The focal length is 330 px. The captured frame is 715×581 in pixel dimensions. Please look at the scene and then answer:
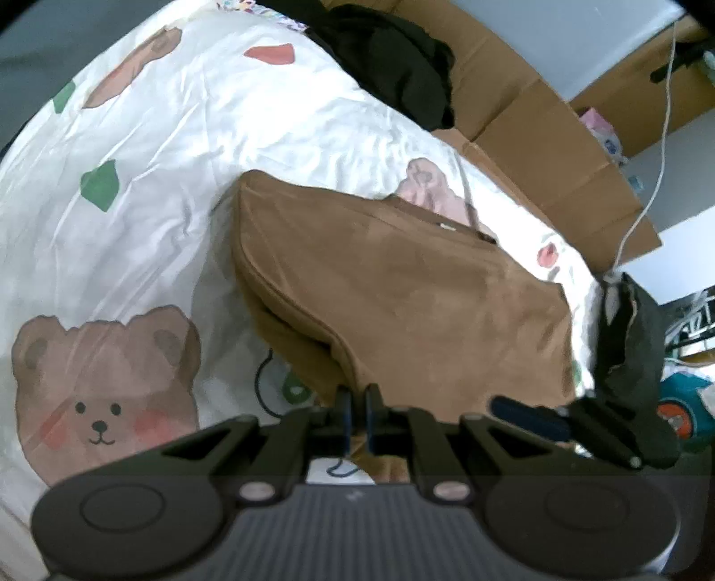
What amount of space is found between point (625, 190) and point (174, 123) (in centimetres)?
78.0

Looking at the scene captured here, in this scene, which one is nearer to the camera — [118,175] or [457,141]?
[118,175]

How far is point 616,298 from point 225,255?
0.775 meters

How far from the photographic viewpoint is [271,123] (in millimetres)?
369

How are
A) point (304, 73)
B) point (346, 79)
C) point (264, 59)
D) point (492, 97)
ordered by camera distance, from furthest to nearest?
1. point (492, 97)
2. point (346, 79)
3. point (304, 73)
4. point (264, 59)

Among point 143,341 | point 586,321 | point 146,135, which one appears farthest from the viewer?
point 586,321

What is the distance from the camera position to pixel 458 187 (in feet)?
1.615

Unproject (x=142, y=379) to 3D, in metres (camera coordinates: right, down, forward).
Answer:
(-0.189, 0.058, 0.248)

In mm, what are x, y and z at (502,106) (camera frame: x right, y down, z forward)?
(288, -407, 504)

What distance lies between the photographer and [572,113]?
42.1 centimetres

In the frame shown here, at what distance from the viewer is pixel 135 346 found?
251 millimetres

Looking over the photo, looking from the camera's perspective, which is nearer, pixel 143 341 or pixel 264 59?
pixel 143 341

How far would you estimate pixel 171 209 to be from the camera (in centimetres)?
29.3

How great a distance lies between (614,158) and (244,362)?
1041 mm

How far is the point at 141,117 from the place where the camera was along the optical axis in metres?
0.297

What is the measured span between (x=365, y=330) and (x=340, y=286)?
5.5 cm

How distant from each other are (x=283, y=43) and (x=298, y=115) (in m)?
0.135

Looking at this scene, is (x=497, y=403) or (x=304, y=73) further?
(x=304, y=73)

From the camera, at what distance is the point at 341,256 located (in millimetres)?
363

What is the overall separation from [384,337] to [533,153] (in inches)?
20.14

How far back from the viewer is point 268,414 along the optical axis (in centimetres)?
29.5

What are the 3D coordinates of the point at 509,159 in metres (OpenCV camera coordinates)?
(0.323, -0.325, 0.581)

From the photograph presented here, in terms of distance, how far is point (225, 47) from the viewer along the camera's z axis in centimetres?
31.7
